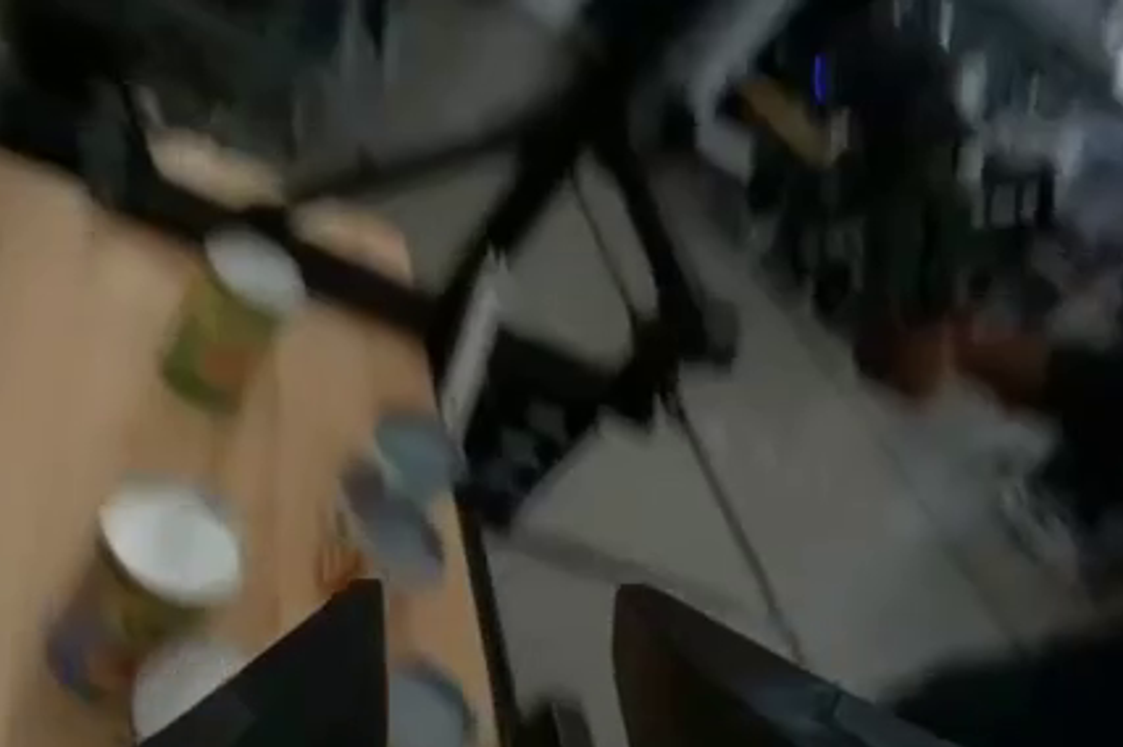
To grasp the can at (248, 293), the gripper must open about 6.1 cm.
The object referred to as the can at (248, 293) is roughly 11.7 cm long.
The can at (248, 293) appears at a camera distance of 53.0 cm.
